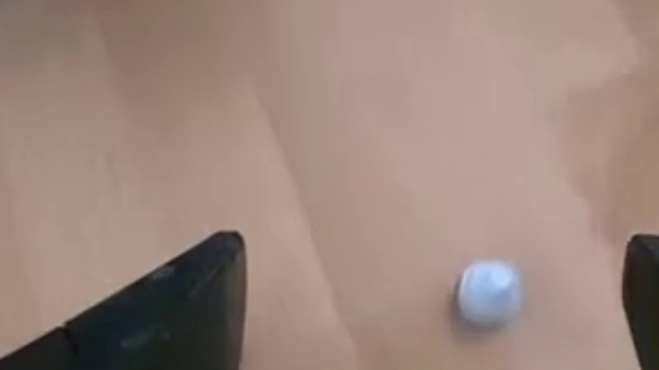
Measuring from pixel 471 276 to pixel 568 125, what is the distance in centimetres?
8.1

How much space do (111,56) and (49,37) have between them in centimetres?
2.7

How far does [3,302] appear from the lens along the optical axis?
0.860 ft

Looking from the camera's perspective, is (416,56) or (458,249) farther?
(416,56)

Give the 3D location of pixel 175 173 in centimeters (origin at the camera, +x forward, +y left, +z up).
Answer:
(27.2, 5.5, 0.4)

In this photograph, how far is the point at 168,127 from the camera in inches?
10.91

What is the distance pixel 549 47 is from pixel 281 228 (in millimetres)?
121

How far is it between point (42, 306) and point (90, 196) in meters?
0.041

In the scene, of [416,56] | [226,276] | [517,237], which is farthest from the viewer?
[416,56]

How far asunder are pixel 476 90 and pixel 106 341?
21.8 centimetres

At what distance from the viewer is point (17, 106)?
28.4 cm

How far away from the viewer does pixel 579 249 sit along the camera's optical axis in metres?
0.251

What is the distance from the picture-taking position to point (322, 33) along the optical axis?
0.284 m

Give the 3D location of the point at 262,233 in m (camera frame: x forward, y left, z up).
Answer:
(0.262, 0.023, -0.017)

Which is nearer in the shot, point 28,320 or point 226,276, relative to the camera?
point 226,276

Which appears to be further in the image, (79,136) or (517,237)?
(79,136)

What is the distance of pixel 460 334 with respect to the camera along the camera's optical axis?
24.6 centimetres

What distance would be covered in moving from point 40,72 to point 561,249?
203mm

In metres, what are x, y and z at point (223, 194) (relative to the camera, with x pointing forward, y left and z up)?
(0.268, 0.037, -0.003)

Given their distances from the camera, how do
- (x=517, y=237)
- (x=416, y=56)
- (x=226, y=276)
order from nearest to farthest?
(x=226, y=276) < (x=517, y=237) < (x=416, y=56)

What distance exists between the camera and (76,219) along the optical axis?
26.9cm

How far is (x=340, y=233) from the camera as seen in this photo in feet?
0.852

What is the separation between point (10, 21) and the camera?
11.64 inches
